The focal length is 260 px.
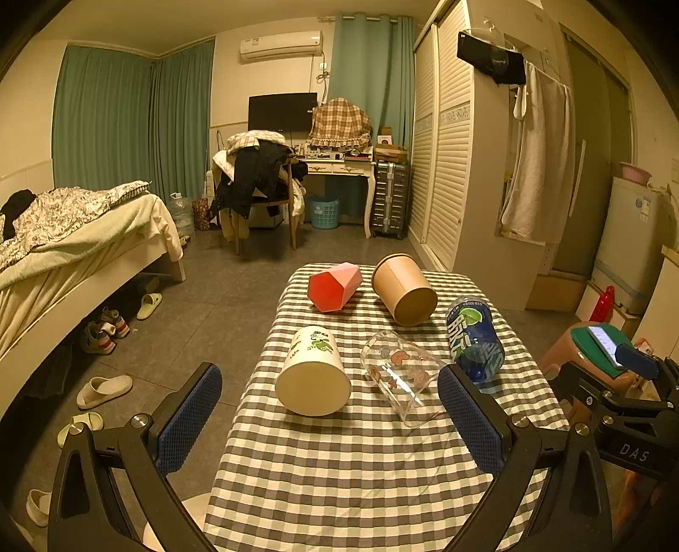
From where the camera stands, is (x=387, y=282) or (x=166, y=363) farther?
(x=166, y=363)

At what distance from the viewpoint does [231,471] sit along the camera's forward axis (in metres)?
0.180

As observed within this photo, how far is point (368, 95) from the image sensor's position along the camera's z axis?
211.3 centimetres

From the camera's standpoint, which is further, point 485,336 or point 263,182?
point 263,182

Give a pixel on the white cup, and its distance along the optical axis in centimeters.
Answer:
(313,378), 22.6 centimeters

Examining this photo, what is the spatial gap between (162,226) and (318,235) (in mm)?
1464

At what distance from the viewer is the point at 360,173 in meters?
2.132

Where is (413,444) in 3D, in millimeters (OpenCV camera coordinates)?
(82, 151, 214)

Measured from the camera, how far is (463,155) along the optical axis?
1180mm

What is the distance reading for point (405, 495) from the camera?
0.165m

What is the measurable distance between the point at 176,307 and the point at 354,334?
129.1 cm

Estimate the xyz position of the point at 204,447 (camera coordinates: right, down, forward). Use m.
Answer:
(-0.394, 0.491, 0.641)

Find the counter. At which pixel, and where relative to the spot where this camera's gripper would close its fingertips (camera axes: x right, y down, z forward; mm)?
(340, 476), offset (9, 127, 55)

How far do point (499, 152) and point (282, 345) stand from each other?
4.334 ft

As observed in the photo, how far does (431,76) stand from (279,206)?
1.866 m

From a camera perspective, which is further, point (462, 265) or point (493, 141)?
point (462, 265)

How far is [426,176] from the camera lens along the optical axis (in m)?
1.897

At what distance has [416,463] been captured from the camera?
0.637 ft

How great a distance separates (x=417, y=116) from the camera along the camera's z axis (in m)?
2.031
